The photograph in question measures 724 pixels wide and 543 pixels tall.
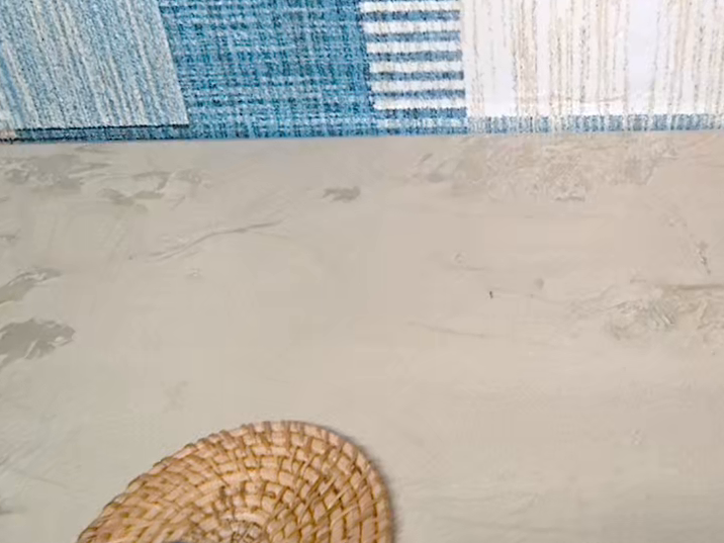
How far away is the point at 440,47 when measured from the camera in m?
0.478

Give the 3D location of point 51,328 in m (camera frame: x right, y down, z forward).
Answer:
(-0.138, 0.022, 0.373)

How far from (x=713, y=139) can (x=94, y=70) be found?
0.444 meters

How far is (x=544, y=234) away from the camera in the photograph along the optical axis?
1.183 feet

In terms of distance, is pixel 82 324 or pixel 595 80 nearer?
pixel 82 324

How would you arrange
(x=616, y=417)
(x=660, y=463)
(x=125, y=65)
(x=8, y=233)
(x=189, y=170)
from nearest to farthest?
(x=660, y=463), (x=616, y=417), (x=8, y=233), (x=189, y=170), (x=125, y=65)

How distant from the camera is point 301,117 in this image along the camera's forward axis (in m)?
0.534

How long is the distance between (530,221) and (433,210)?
58 millimetres

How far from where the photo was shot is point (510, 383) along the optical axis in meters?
0.286

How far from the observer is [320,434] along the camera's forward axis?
0.922ft

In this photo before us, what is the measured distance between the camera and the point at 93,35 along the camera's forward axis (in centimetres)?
53.7

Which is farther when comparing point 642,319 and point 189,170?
point 189,170

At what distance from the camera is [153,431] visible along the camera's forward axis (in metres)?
0.308

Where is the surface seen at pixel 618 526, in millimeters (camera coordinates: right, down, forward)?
(87, 81, 226)

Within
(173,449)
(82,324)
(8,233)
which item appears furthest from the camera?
(8,233)

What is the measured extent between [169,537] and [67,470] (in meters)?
0.061

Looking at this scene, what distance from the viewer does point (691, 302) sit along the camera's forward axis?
0.300 metres

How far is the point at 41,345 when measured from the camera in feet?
1.192

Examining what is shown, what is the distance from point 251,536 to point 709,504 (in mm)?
156

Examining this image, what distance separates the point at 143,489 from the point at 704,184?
0.313 metres

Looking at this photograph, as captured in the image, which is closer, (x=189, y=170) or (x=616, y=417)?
(x=616, y=417)

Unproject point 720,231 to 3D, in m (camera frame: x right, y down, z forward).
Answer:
(0.192, -0.019, 0.335)

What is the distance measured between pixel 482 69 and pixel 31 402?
31.9cm
